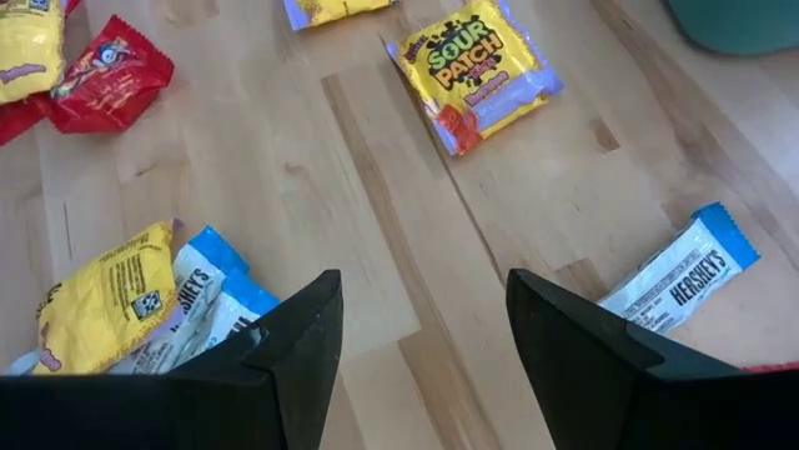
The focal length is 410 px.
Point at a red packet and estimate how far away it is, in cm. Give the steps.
Pixel: (115, 80)
Edge pixels: (70, 132), (148, 41)
Size in pixels = sqrt((148 - 70)^2 + (132 - 41)^2) = 120 px
Actual size ≈ 7.3 cm
Distance from the camera = focal length * actual size / size in pixels = 410 * 7.3 / 120 = 24.9 cm
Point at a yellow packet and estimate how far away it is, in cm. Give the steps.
Pixel: (483, 79)
Edge pixels: (423, 100), (528, 38)
Size in pixels = sqrt((528 - 423)^2 + (100 - 38)^2) = 122 px
Actual size ≈ 6.7 cm
Distance from the camera = focal length * actual size / size in pixels = 410 * 6.7 / 122 = 22.5 cm
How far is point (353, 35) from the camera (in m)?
0.248
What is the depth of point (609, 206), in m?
0.201
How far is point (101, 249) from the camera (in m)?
0.224
